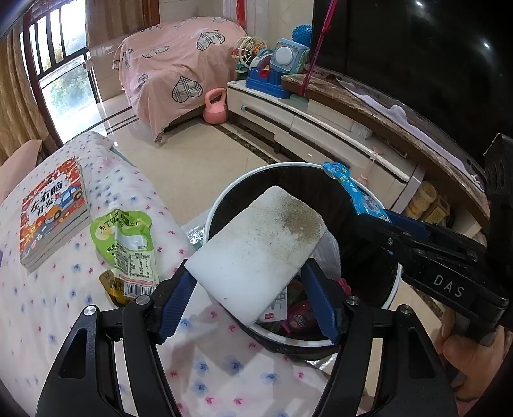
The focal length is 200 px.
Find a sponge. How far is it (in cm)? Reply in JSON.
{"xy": [257, 254], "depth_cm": 9.9}
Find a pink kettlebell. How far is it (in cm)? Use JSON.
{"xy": [214, 113], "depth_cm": 122.6}
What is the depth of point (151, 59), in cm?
95.8
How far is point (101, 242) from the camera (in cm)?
17.0
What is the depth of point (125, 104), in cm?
192.5
